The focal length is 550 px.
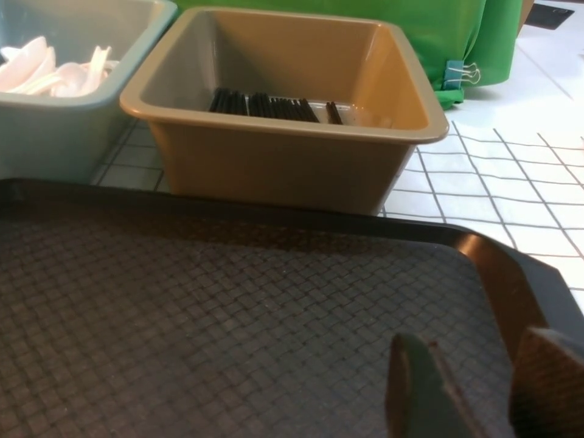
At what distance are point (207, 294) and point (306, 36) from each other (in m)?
0.371

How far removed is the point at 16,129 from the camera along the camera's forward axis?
1.272ft

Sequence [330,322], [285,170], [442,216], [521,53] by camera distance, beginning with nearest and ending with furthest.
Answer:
[330,322], [285,170], [442,216], [521,53]

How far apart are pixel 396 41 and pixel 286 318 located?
33.9cm

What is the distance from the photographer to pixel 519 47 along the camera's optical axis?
937 millimetres

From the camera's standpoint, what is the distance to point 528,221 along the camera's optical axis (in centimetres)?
46.9

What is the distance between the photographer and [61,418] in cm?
26.6

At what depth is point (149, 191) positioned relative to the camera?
0.425 metres

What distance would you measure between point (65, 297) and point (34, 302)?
1.7 centimetres

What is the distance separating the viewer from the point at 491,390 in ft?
1.004

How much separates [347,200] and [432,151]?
0.600 ft

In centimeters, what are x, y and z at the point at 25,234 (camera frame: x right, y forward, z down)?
(-18.9, 38.8, 1.1)

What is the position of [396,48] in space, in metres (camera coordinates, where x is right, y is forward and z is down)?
(0.101, 0.542, -0.164)

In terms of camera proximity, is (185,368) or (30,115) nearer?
(185,368)

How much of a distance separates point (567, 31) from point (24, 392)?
1.103m

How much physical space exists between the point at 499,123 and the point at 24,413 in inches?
22.25

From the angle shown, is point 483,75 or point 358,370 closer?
point 358,370

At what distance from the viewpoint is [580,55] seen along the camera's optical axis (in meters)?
0.925

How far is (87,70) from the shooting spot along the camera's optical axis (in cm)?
54.1

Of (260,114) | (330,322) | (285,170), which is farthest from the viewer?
(260,114)

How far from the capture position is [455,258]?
40.7cm

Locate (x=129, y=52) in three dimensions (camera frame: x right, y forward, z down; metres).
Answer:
(-0.138, 0.469, -0.141)

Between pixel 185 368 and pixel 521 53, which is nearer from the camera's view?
pixel 185 368
